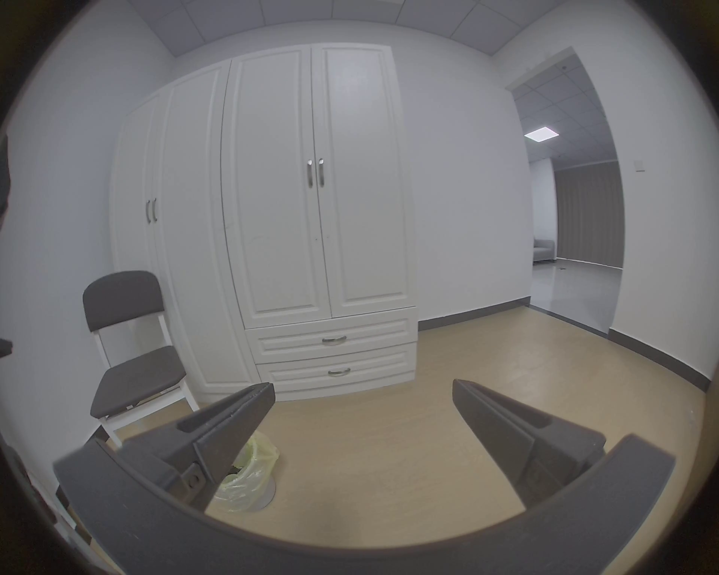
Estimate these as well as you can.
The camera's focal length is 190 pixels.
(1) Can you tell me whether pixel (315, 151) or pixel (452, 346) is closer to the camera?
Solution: pixel (315, 151)
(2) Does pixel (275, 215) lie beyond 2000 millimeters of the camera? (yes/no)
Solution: no
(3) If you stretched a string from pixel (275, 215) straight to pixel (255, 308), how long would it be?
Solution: 393 millimeters
